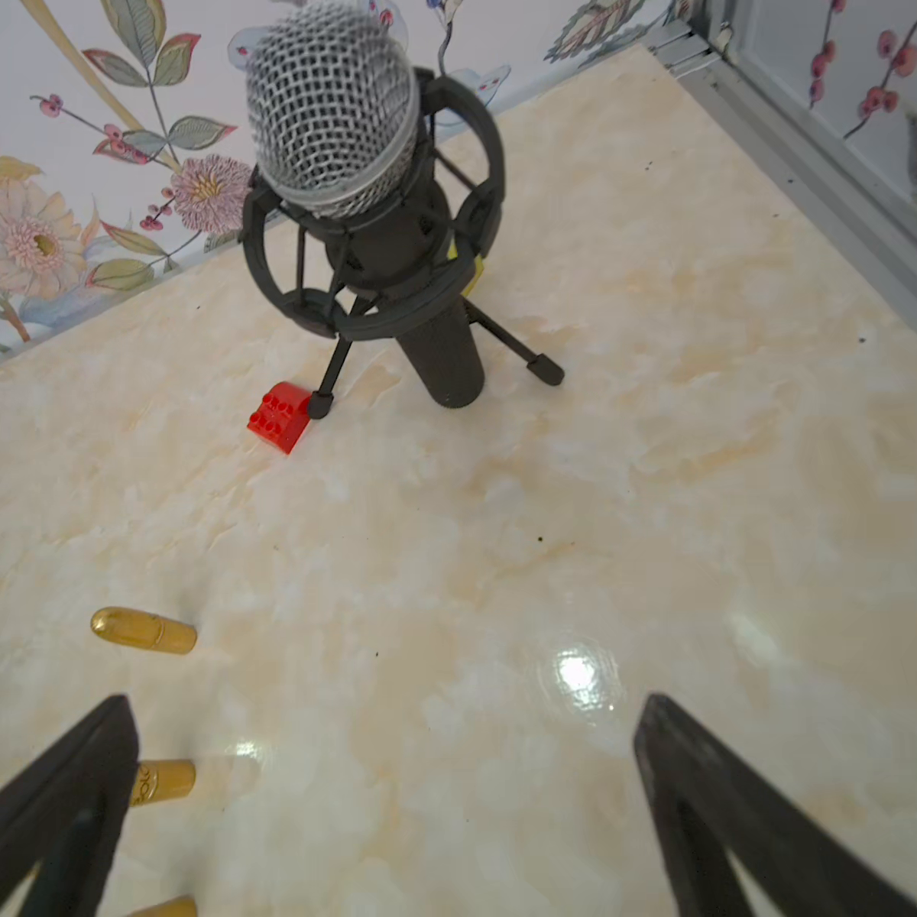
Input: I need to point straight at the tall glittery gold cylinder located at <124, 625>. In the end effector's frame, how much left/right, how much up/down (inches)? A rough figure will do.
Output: left 6 inches / down 5 inches
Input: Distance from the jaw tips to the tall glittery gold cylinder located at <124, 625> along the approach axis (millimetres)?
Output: approximately 147 millimetres
